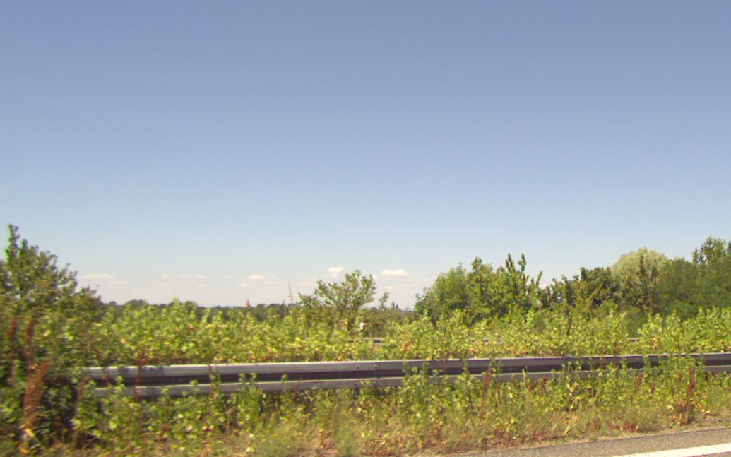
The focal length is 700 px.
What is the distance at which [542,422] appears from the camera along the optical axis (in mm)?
7475

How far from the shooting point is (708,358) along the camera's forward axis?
33.1 ft

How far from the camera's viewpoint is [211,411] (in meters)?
7.06

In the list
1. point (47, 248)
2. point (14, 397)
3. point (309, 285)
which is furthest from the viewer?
point (309, 285)

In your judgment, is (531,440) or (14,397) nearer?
(14,397)

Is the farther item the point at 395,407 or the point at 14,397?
the point at 395,407

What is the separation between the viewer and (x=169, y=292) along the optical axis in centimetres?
777

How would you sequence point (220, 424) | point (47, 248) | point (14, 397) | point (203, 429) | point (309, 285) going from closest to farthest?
1. point (14, 397)
2. point (203, 429)
3. point (220, 424)
4. point (47, 248)
5. point (309, 285)

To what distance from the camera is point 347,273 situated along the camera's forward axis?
37699 millimetres

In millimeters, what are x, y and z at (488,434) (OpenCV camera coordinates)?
(1303, 2111, 7193)

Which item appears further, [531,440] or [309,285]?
[309,285]

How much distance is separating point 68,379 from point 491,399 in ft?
13.5

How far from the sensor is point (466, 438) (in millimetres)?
6888

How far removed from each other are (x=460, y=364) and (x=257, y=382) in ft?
8.06

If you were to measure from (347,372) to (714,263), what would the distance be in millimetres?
42258

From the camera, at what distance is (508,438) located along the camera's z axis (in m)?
7.05

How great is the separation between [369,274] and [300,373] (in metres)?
29.4

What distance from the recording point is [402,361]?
8.10 m

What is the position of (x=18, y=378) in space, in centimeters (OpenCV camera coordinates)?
(-307, 132, 677)

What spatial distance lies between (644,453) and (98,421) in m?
5.08

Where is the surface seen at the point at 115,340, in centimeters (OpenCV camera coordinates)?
(-242, 108, 730)

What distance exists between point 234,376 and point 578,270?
115 feet

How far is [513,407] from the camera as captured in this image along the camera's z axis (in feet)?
24.0
